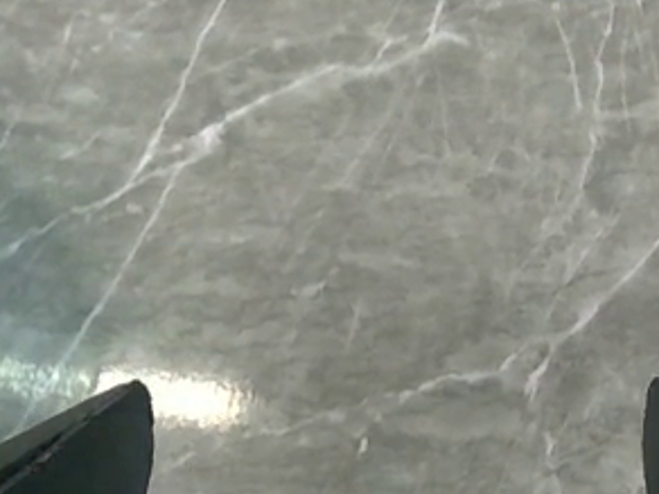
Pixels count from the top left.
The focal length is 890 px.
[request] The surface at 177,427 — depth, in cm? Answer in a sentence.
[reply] The range from the camera to the surface at 177,427 is 44.6 cm.
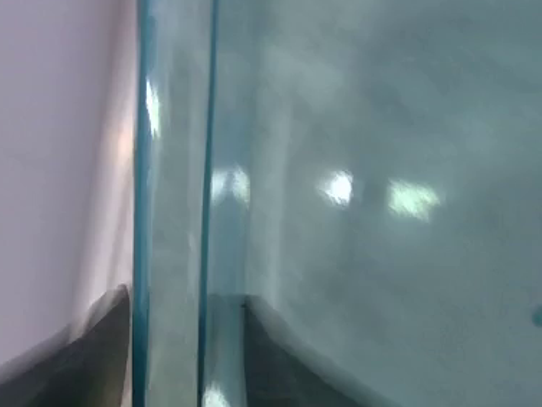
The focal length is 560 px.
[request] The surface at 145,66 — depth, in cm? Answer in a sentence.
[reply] The range from the camera to the surface at 145,66 is 29.8 cm.
